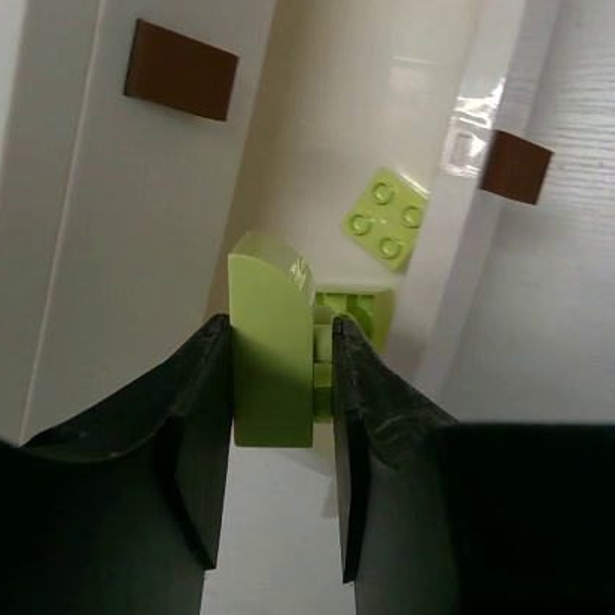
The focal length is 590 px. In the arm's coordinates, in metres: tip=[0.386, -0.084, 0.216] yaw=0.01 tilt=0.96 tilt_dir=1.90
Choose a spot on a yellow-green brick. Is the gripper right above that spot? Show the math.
Yellow-green brick: at (268, 326)
Spot straight below the gripper: (284, 330)
Gap right in the image ≈ 0.001 m
Gap up in the image ≈ 0.002 m
Image right, in the arm's axes = (cos(yaw), sin(yaw)) = (cos(0.01), sin(0.01)) = (1.000, 0.010)
Image up, in the arm's axes = (-sin(yaw), cos(yaw)) = (-0.010, 1.000)
Move = gap right × image right + gap up × image up = 0.001 × (1.000, 0.010) + 0.002 × (-0.010, 1.000) = (0.001, 0.002) m
New position = tip + move = (0.386, -0.084) + (0.001, 0.002) = (0.387, -0.082) m
Distance to move = √(0.001² + 0.002²) = 0.002 m
Lined up (within 0.02 m)? 0.002 < 0.02, so yes
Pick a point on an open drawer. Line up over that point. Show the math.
Open drawer: at (362, 81)
Spot straight below the gripper: (284, 330)
Gap right in the image ≈ -0.018 m, ignoring height (the point only appears right of the landing spot because of the viewpoint)
Gap up in the image ≈ 0.099 m
Image right, in the arm's axes = (cos(yaw), sin(yaw)) = (cos(0.01), sin(0.01)) = (1.000, 0.010)
Image up, in the arm's axes = (-sin(yaw), cos(yaw)) = (-0.010, 1.000)
Move = gap right × image right + gap up × image up = -0.018 × (1.000, 0.010) + 0.099 × (-0.010, 1.000) = (-0.019, 0.099) m
New position = tip + move = (0.386, -0.084) + (-0.019, 0.099) = (0.367, 0.015) m
Distance to move = √((-0.019)² + 0.099²) = 0.101 m
Lined up already (within 0.02 m)? 0.101 ≥ 0.02, so no
